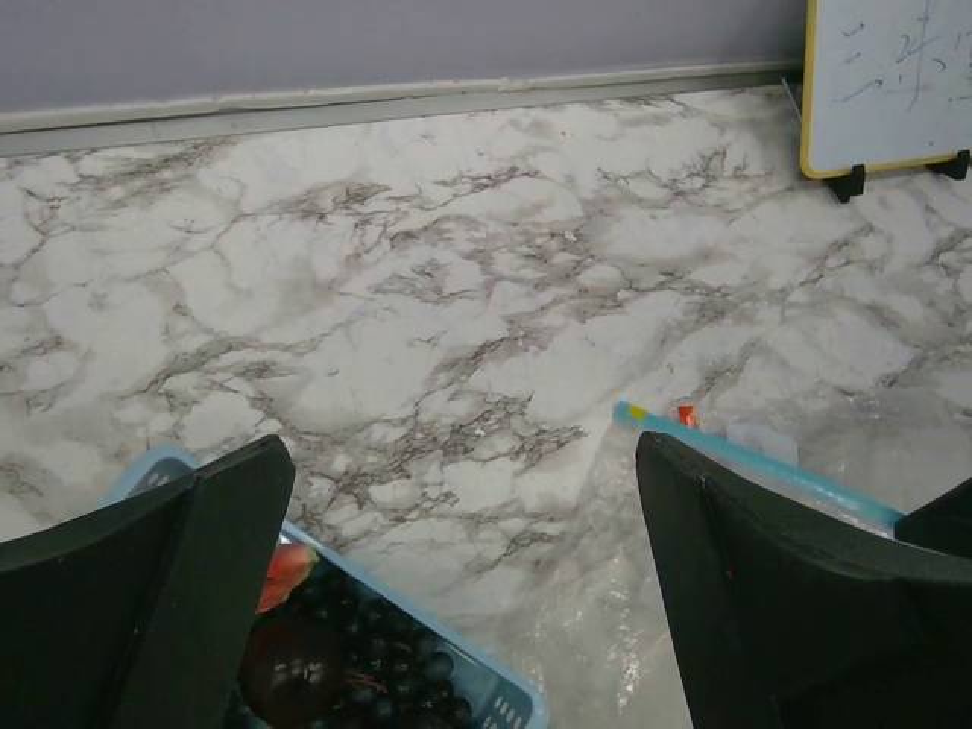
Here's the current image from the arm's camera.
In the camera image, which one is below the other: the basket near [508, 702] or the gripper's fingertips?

The basket near [508, 702].

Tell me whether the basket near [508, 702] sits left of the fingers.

No.

